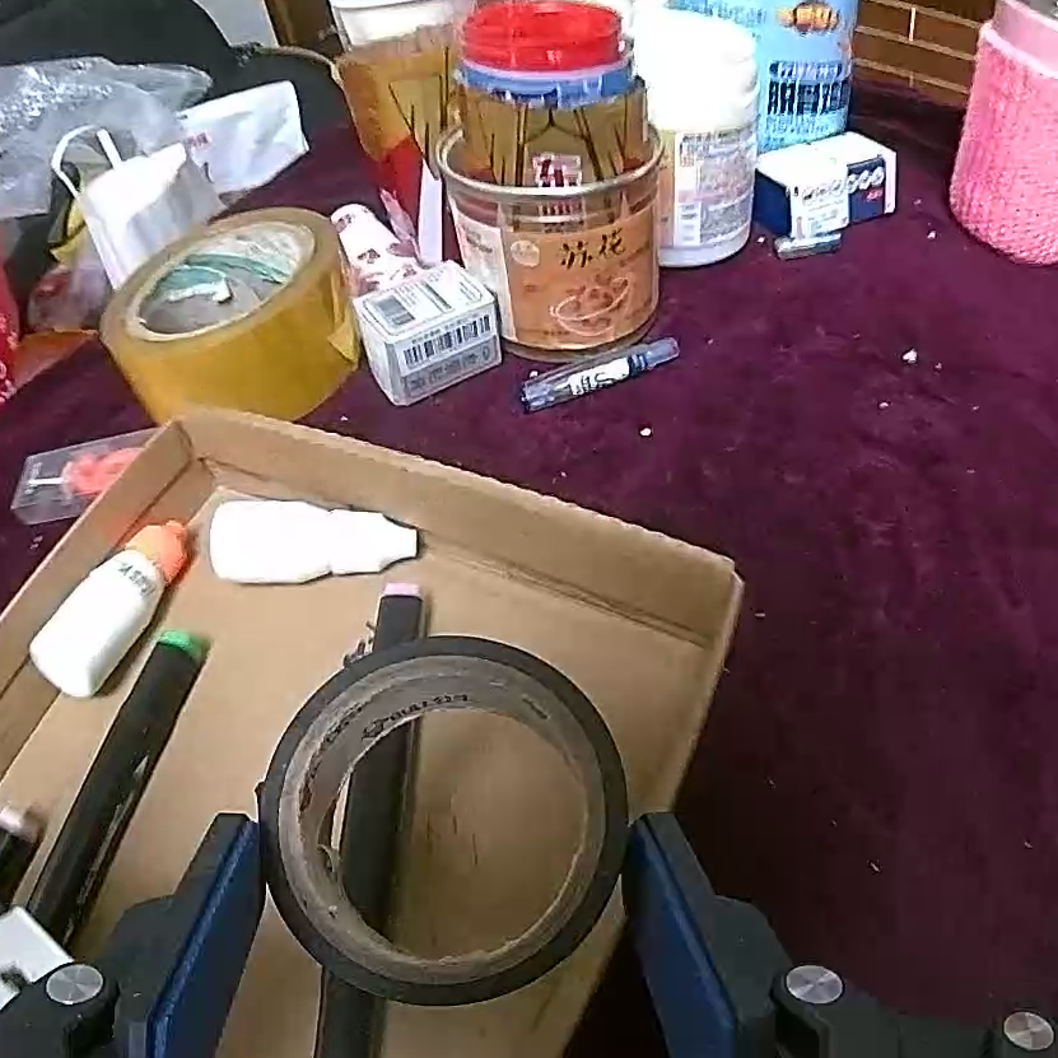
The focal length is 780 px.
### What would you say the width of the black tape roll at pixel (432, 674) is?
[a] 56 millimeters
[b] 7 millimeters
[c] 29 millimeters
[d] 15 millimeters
a

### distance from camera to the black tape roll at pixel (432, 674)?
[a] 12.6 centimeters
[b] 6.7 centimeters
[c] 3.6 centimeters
a

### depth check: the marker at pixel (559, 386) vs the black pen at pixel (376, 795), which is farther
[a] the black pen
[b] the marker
b

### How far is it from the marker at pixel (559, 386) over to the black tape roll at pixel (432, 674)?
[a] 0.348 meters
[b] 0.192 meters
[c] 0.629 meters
b

